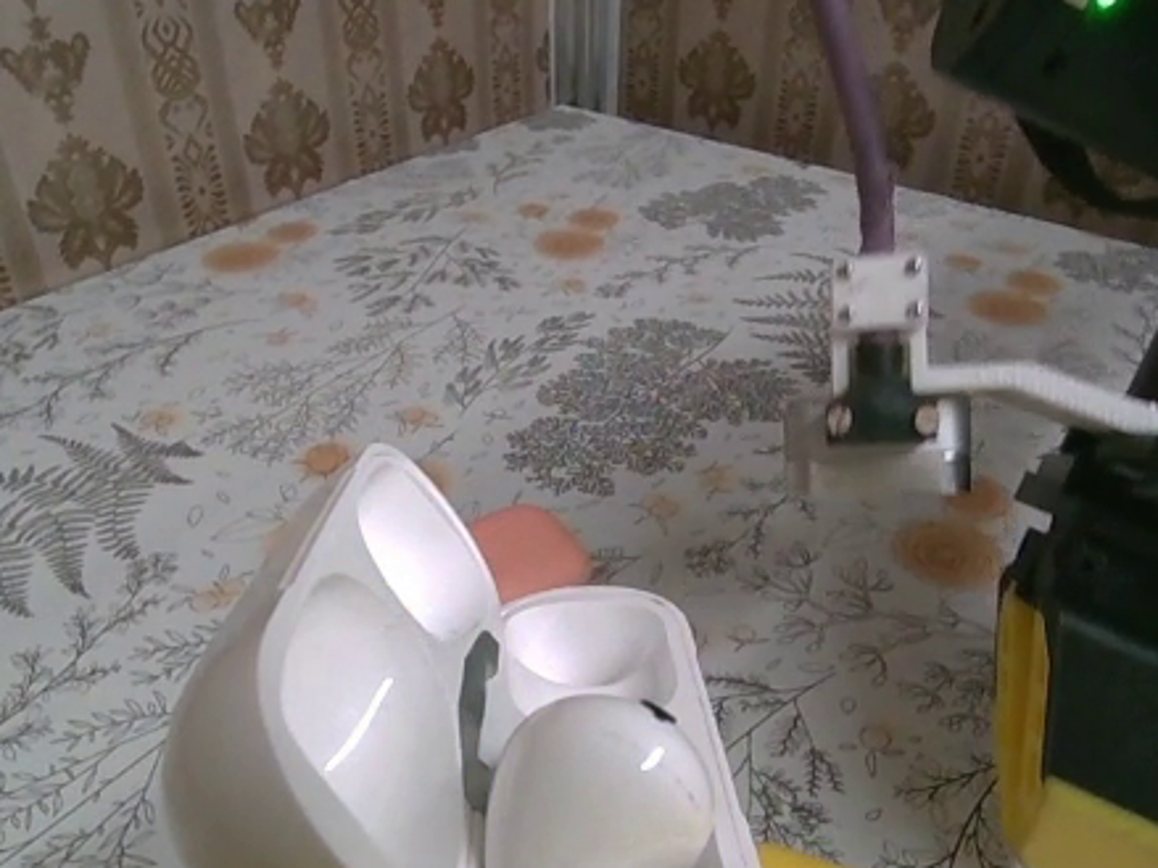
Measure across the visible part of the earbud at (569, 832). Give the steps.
Physical size: about 1.4 cm
Edges: (486, 832), (710, 832)
Apparent size = 710 - 486 = 224 px
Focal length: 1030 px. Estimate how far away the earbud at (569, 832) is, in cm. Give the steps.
Depth = focal length * physical size / apparent size = 1030 * 1.4 / 224 = 6.4 cm
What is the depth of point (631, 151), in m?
0.715
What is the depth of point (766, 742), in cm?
30.0
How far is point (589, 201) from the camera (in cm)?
64.0
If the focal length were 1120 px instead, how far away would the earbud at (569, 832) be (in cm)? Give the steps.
Depth = focal length * physical size / apparent size = 1120 * 1.4 / 224 = 7.0 cm
